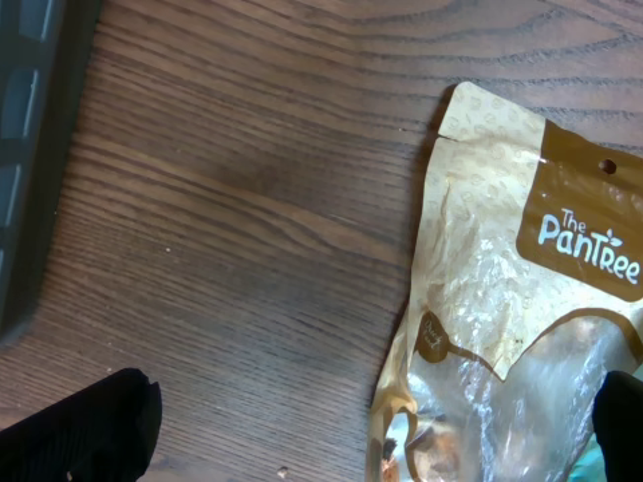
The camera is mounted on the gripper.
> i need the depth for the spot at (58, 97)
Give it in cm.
About 20.1 cm
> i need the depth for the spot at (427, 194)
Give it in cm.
About 18.0 cm
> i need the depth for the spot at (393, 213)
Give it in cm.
About 20.9 cm
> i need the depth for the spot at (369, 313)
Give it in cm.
About 22.2 cm
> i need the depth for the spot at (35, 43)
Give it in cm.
About 16.5 cm
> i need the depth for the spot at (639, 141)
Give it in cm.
About 18.6 cm
